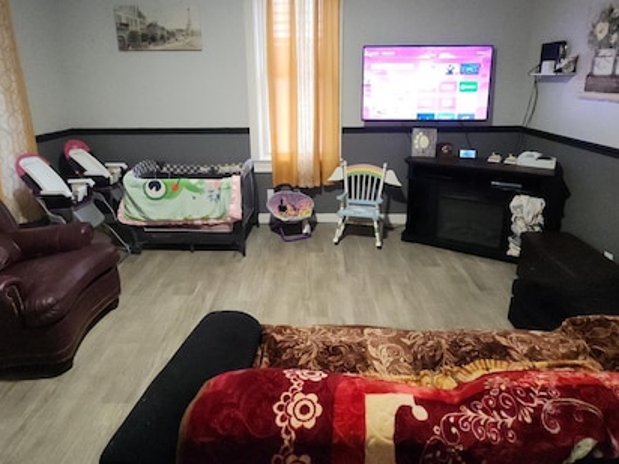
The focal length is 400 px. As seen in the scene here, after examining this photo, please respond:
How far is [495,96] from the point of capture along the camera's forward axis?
3.51 m

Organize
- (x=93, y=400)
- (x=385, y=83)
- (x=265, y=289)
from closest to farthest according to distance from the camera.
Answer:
1. (x=93, y=400)
2. (x=265, y=289)
3. (x=385, y=83)

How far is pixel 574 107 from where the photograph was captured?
2877mm

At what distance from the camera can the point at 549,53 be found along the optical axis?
9.89 feet

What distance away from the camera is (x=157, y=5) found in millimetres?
3319

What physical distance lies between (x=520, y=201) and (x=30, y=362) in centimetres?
323

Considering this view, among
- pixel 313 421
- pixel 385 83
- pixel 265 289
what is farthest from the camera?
pixel 385 83

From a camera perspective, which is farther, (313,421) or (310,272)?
(310,272)

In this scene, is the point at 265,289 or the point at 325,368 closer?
the point at 325,368

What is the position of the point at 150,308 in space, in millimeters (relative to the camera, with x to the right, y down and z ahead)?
(-1021, 478, 2627)

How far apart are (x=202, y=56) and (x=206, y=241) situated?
5.49ft

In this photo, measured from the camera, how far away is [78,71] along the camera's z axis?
140 inches

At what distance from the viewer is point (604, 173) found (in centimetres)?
261

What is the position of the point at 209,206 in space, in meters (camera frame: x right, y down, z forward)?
(-0.80, -0.22, 3.19)

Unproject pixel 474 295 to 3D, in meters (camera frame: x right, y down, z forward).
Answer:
(1.12, 0.41, 2.76)

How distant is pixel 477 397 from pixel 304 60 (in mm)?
3147

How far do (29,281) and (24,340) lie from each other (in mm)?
291

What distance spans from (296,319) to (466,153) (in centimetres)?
213

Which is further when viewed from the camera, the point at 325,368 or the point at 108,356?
the point at 108,356

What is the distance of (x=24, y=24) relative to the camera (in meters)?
3.08

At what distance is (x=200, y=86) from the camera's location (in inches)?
140

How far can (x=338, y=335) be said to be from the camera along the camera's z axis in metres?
1.57

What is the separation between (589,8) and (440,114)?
1249 millimetres
